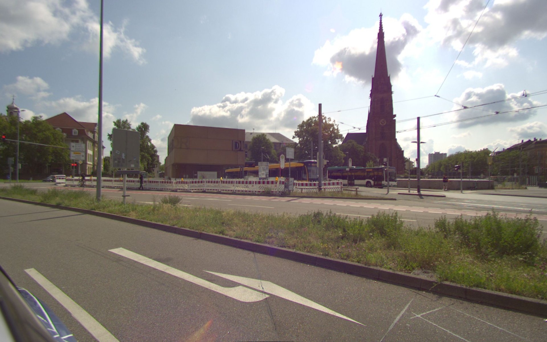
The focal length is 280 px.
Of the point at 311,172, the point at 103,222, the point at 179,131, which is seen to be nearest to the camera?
the point at 103,222

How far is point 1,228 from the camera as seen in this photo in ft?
26.1

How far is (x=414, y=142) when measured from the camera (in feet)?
89.3

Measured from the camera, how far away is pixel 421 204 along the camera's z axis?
51.8 ft

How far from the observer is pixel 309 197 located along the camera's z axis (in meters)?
19.0

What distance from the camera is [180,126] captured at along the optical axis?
3489cm

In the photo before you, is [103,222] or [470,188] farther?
[470,188]

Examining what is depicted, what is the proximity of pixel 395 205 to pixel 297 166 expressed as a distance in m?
18.1

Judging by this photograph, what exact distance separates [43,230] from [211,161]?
94.4 feet

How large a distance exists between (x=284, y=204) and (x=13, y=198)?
16.2 m

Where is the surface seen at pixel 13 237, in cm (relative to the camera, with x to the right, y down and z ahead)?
(-604, 156, 672)

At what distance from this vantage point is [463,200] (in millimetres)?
19649

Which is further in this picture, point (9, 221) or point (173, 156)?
point (173, 156)

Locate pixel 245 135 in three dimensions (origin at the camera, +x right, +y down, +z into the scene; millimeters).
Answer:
(-3215, -4527, 38289)

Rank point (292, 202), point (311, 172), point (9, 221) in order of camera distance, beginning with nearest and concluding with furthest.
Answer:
1. point (9, 221)
2. point (292, 202)
3. point (311, 172)

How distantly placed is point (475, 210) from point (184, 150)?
2997 cm

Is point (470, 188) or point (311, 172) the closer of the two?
point (311, 172)

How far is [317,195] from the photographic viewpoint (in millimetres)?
20995

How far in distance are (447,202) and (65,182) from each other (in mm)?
51493

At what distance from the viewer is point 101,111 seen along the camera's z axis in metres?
13.5

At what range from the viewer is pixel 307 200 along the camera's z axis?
1695cm

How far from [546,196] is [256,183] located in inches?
1025

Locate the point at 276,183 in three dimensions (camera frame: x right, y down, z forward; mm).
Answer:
(515, 982, 20917)
